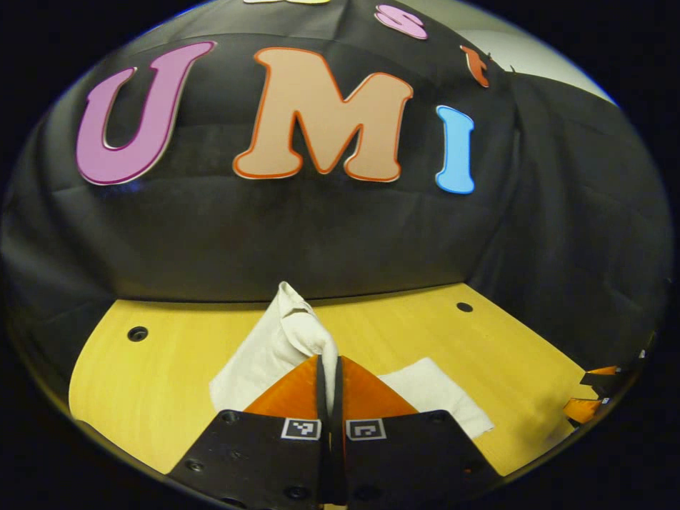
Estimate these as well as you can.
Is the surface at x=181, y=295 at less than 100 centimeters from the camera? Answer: yes
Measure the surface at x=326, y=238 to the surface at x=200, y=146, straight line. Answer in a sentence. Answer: The real-world distance between the surface at x=326, y=238 and the surface at x=200, y=146 is approximately 31.1 centimeters.
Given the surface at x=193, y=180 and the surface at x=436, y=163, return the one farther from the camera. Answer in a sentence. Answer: Of the surface at x=193, y=180 and the surface at x=436, y=163, the camera is farther from the surface at x=436, y=163.
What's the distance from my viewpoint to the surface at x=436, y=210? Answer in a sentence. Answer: The distance between the lens and the surface at x=436, y=210 is 51.9 centimeters.
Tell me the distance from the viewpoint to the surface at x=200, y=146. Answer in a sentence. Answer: The camera sees the surface at x=200, y=146 at a depth of 27.8 centimeters.
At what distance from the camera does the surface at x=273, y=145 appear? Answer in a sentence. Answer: The camera sees the surface at x=273, y=145 at a depth of 32.4 centimeters.
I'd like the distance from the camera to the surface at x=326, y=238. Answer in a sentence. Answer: In this image, the depth of the surface at x=326, y=238 is roughly 45.8 centimeters.
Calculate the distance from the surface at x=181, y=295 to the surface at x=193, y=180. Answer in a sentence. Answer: The surface at x=181, y=295 and the surface at x=193, y=180 are 28.2 centimeters apart.
